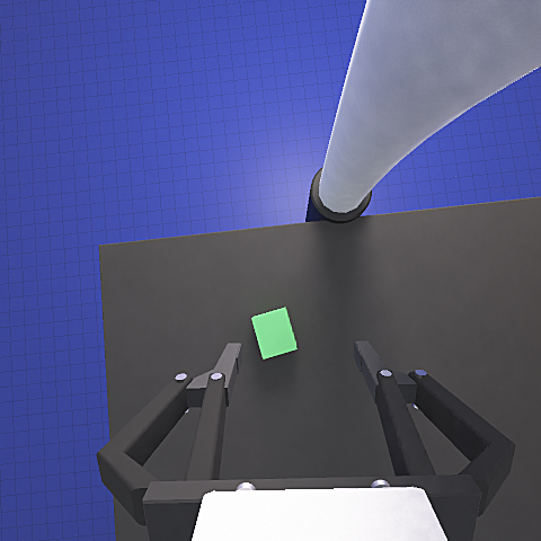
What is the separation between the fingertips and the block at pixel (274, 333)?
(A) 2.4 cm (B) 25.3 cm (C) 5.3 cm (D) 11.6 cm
(B)
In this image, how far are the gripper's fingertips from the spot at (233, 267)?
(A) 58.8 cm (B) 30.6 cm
(B)
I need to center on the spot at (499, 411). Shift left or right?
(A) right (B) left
(A)
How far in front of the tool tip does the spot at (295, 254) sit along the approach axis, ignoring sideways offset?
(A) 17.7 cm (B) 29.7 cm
(B)
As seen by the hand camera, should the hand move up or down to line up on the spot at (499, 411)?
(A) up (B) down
(B)
